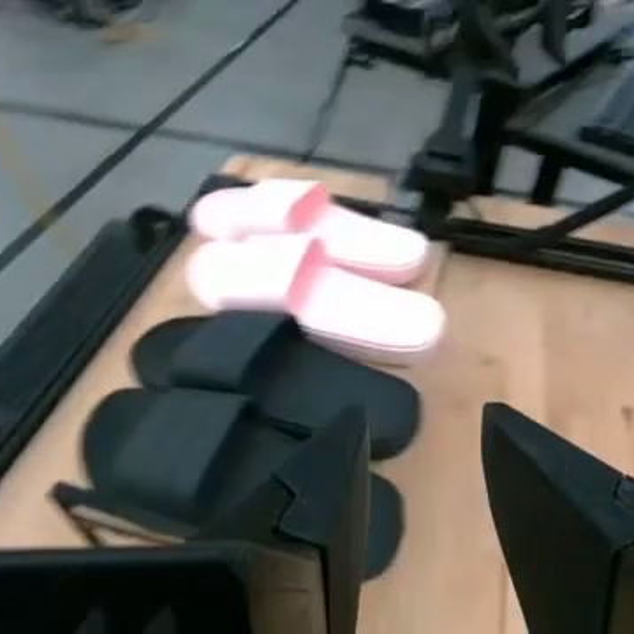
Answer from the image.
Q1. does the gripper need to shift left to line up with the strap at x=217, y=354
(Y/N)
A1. Y

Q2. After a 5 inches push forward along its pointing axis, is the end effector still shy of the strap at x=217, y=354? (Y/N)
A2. Y

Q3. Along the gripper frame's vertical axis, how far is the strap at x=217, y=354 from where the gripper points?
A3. down by 4.4 inches

